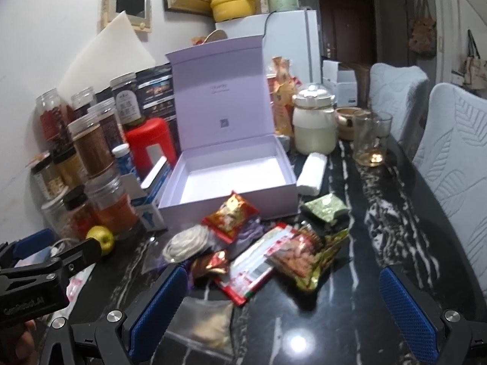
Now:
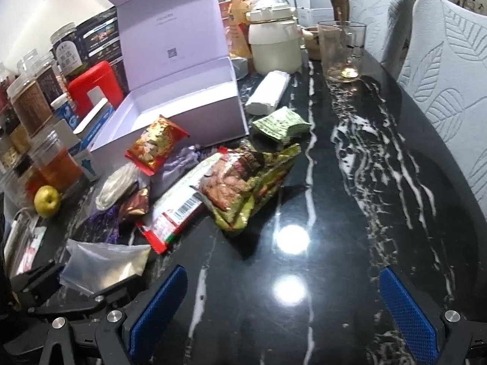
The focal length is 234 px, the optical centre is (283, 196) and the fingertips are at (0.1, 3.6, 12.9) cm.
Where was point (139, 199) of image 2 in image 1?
[217, 260]
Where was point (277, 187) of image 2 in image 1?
[332, 260]
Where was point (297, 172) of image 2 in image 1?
[342, 248]
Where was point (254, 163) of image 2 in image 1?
[319, 243]
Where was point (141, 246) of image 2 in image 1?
[224, 301]
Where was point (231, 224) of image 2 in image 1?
[307, 286]
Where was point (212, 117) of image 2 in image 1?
[274, 198]
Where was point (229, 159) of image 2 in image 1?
[304, 240]
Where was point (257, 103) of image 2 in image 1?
[305, 186]
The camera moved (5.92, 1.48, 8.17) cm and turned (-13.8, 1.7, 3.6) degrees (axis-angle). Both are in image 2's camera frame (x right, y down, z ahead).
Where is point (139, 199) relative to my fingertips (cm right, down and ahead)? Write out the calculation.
Same point in image 1: (217, 260)
Lens distortion: too large to triangulate
Depth ≈ 20.8 cm
Right of the camera ≈ -14.9 cm
Down from the camera ≈ 0.3 cm
From the fingertips = (right, down, depth) − fingertips = (-14.9, 0.3, 20.8) − (0.1, 3.6, 12.9) = (-15.0, -3.3, 7.9) cm
Would the fingertips close on that exact spot? no
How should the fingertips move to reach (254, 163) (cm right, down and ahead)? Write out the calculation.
Same point in image 1: (319, 243)
Lens distortion: small
Without the rotation = (319, 243) rotated by (13.8, -1.7, -3.6) degrees = (312, 184)
Disparity in x = 312 − 254 = 58 px
Pixels from centre = 312 − 283 = 29 px
Depth = (focal length × move right − pixels from centre × move ahead) ÷ disparity = (234 × 5.92 − 29 × 8.17) ÷ 58 = (1385.28 − 236.93) ÷ 58 = 1148.35 ÷ 58 = 19.8 cm
Right of the camera = (x − centre x) × depth ÷ focal length = (254 − 283) × 19.8 ÷ 234 = -2.5 cm
Down from the camera = (y − centre y) × depth ÷ focal length = (163 − 196) × 19.8 ÷ 234 = -2.8 cm
From the fingertips = (right, down, depth) − fingertips = (-2.5, -2.8, 19.8) − (0.1, 3.6, 12.9) = (-2.6, -6.4, 6.9) cm
Would the fingertips close on that exact spot? no
